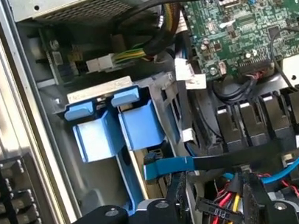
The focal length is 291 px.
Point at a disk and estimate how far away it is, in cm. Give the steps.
Location: (111, 129)
Opposite edges: (93, 119), (106, 158)
Size in pixels = √((106 − 93)² + (158 − 119)²) = 41 px
Physical size ≈ 2.7 cm
Distance from the camera = focal length × physical size / size in pixels = 291 × 2.7 / 41 = 19.2 cm
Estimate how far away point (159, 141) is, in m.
0.19
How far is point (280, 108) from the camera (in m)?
0.24
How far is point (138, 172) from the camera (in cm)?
19.5
